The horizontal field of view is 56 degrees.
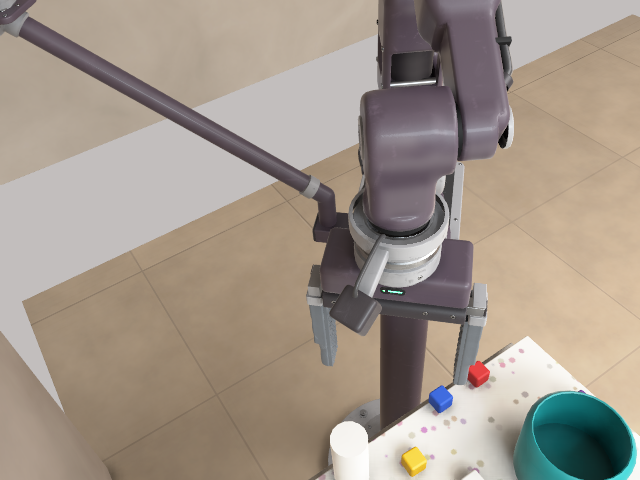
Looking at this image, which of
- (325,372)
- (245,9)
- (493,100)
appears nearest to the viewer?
(493,100)

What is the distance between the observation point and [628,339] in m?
1.824

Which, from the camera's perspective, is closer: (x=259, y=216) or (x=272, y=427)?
(x=272, y=427)

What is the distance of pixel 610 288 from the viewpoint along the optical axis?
77.13 inches

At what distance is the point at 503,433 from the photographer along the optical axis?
0.714 metres

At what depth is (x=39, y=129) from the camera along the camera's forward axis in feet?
8.213

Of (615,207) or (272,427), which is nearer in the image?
(272,427)

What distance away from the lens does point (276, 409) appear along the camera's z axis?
5.731 feet

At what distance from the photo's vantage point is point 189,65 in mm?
2711

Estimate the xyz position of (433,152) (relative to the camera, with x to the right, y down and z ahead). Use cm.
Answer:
(6.6, -5.1, 35.1)

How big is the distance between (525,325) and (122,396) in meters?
1.250

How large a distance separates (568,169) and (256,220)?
1.232 m

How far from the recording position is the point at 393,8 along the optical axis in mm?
535

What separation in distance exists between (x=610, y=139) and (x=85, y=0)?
2149 millimetres

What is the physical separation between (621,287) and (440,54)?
1818 mm

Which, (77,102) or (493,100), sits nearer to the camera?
(493,100)

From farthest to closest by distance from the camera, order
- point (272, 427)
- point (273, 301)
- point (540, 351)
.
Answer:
1. point (273, 301)
2. point (272, 427)
3. point (540, 351)

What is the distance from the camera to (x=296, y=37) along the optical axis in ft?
9.649

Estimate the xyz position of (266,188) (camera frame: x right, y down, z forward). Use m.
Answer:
(-0.214, -0.206, 2.419)

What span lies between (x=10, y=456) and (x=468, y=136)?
2.551 ft

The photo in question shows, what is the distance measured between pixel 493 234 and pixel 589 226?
0.341 metres

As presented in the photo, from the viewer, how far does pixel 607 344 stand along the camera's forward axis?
5.962ft

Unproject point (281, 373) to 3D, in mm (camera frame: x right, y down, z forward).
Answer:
(-116, 403, 1828)
